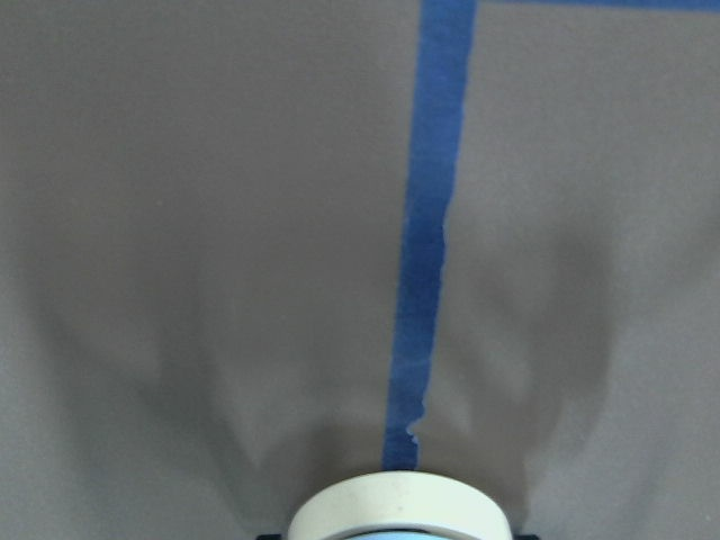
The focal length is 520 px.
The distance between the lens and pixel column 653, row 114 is 0.103 metres.
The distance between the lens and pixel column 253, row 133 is 0.109 metres.
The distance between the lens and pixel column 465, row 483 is 0.150 metres.
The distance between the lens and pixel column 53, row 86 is 0.106 metres.
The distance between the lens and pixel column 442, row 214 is 0.114 metres.
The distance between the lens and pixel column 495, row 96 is 0.103 metres.
